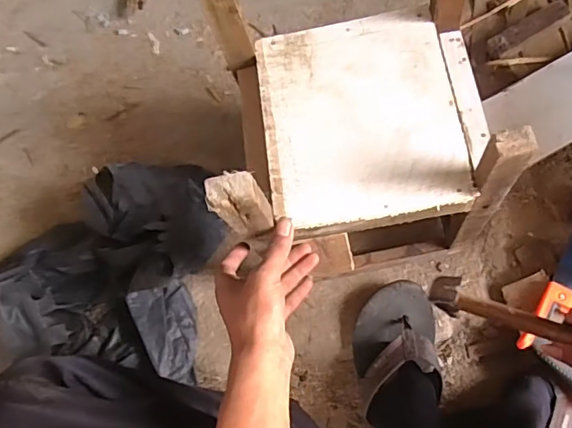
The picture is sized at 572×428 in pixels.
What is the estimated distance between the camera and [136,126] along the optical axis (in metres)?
0.840

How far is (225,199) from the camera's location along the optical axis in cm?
41.7

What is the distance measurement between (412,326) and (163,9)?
2.113 ft

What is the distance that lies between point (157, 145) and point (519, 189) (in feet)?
1.793

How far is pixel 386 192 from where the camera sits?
0.481 metres

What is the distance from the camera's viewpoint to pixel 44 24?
3.024 feet

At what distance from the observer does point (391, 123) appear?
0.506m

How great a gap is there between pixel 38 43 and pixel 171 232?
48.8 cm

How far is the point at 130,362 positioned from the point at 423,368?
39.1 cm

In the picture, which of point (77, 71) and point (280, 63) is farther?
point (77, 71)

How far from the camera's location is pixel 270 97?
21.11 inches

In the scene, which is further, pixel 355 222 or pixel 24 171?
pixel 24 171

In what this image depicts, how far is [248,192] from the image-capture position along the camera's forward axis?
1.359 feet

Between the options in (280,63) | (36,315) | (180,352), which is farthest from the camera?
(180,352)

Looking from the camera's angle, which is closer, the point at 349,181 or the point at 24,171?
the point at 349,181

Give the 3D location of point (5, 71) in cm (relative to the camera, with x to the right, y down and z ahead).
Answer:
(-44.1, -22.3, 90.7)

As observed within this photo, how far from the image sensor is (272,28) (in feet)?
2.858

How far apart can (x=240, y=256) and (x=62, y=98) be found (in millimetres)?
496

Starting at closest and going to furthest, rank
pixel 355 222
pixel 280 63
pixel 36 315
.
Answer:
1. pixel 355 222
2. pixel 280 63
3. pixel 36 315

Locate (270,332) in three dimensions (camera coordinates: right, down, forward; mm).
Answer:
(-10, 100, 427)

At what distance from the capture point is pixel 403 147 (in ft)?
1.628

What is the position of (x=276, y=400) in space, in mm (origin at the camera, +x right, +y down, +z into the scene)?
(-5, 151, 408)

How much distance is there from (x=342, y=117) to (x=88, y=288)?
1.509 feet
